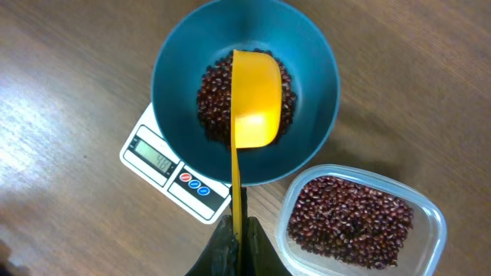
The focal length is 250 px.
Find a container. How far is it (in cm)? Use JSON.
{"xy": [418, 257], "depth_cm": 25.9}
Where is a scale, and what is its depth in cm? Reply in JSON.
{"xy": [195, 192], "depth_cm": 31.6}
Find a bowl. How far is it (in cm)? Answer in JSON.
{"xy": [232, 24], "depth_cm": 25.1}
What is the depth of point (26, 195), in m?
0.35
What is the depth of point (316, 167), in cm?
25.3
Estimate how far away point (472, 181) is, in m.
0.31
